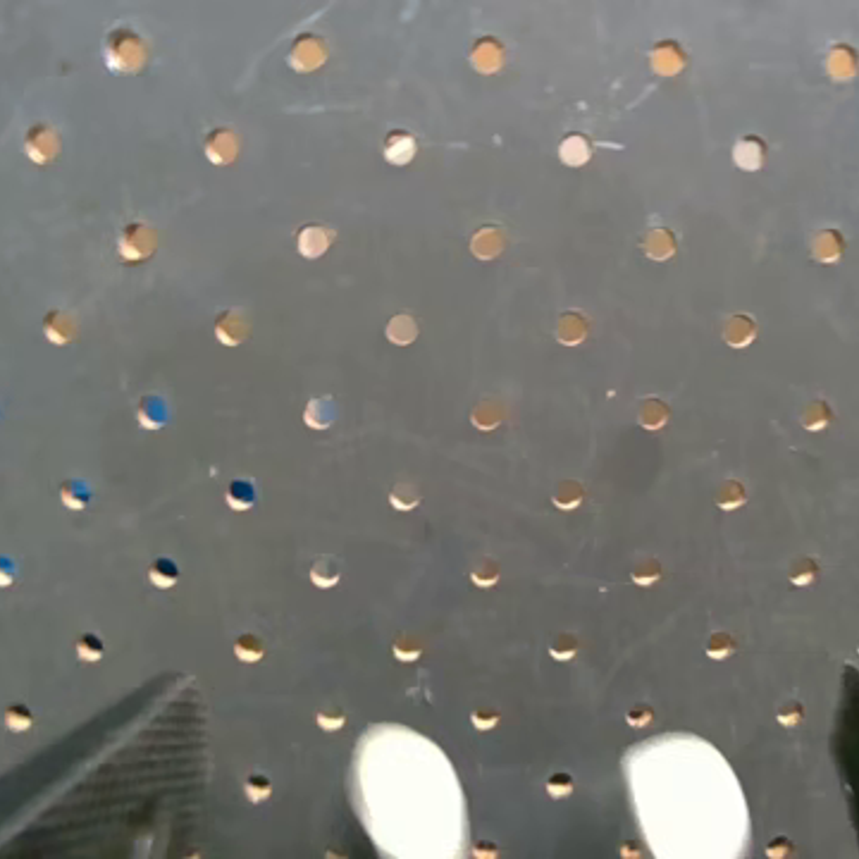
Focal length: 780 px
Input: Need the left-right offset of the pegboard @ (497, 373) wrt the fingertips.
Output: left: 4 millimetres
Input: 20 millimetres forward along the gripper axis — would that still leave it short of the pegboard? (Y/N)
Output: Y
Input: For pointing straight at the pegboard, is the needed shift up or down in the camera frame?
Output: up
